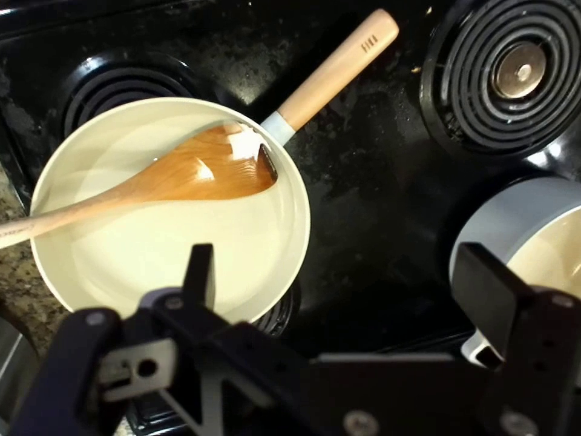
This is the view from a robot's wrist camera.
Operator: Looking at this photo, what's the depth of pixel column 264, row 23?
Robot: approx. 18.1 in
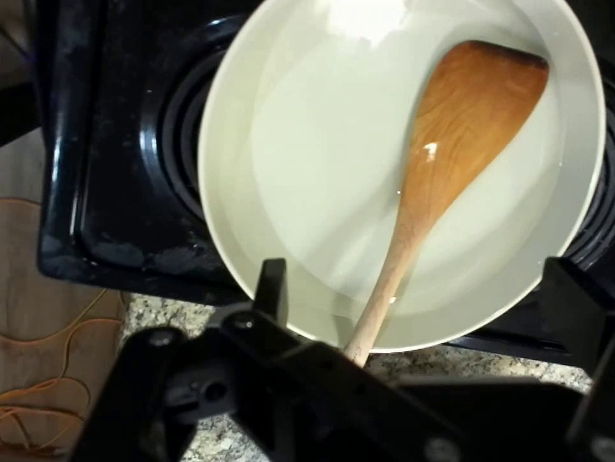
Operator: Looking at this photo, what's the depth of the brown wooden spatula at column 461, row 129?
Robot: approx. 13.7 in
